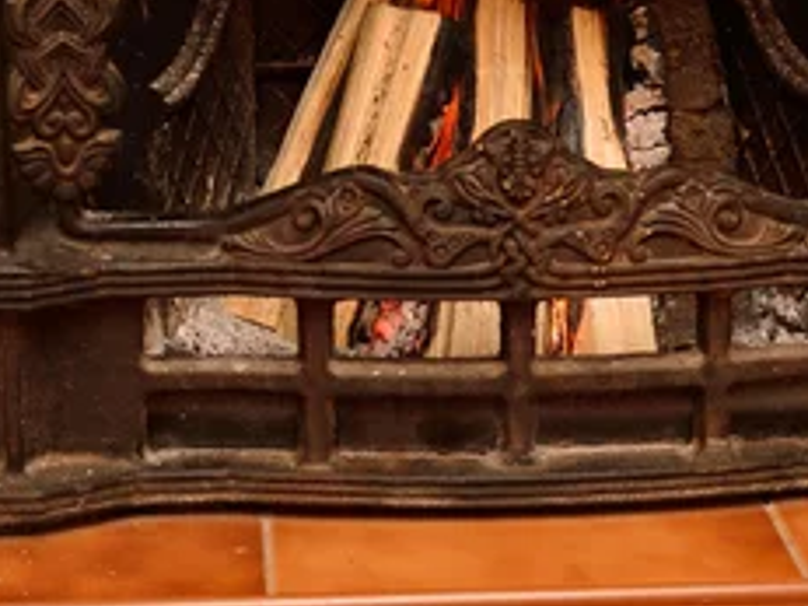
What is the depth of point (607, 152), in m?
1.939
